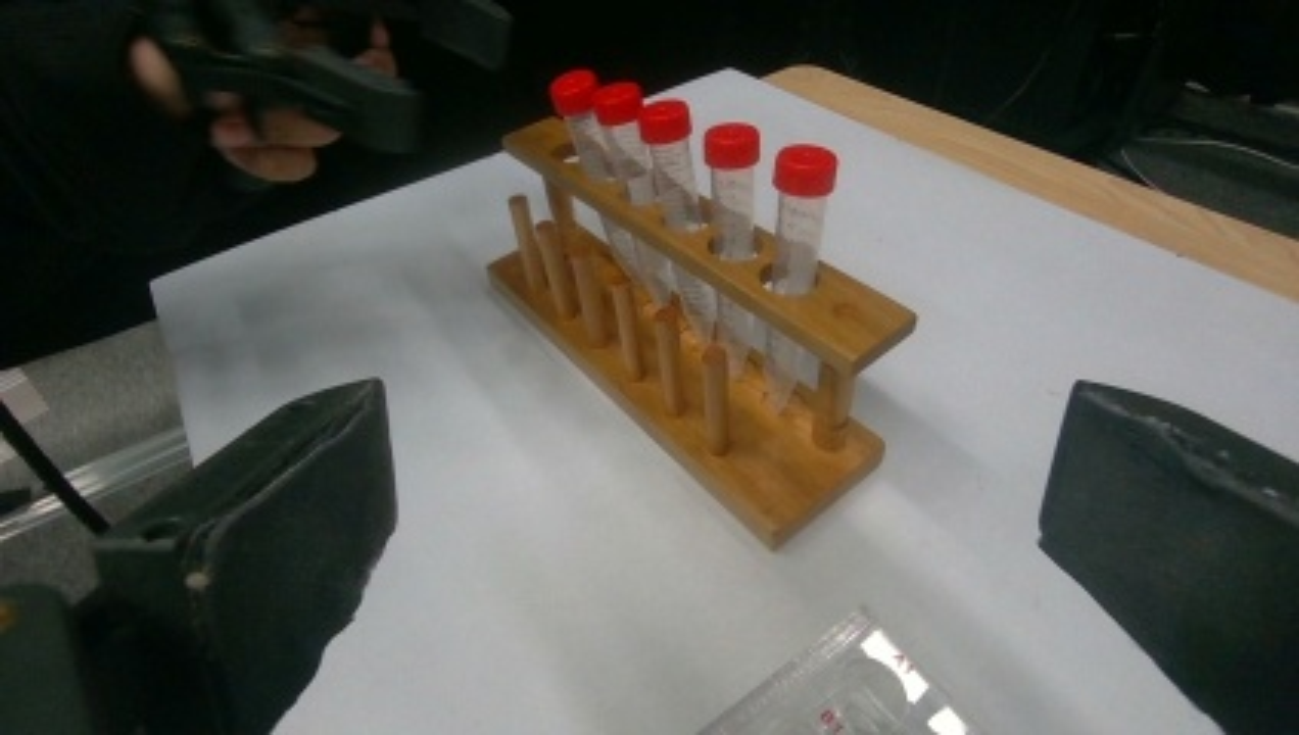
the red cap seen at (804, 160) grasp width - 0.7 in.
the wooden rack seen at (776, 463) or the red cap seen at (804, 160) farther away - The wooden rack.
